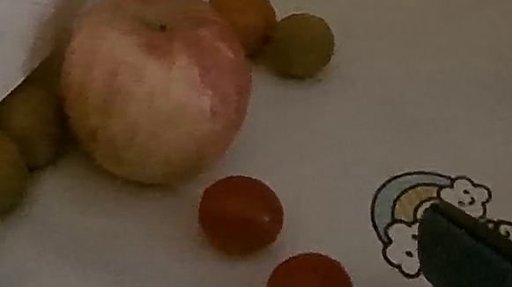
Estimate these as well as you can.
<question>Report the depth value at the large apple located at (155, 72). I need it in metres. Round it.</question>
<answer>0.20 m.</answer>
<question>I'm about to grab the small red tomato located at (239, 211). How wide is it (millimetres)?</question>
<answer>Close to 25 mm.</answer>
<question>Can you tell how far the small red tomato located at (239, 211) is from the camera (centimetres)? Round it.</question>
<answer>Depth: 20 cm.</answer>
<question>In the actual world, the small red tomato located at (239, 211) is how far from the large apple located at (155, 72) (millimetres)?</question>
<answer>That's roughly 49 mm.</answer>
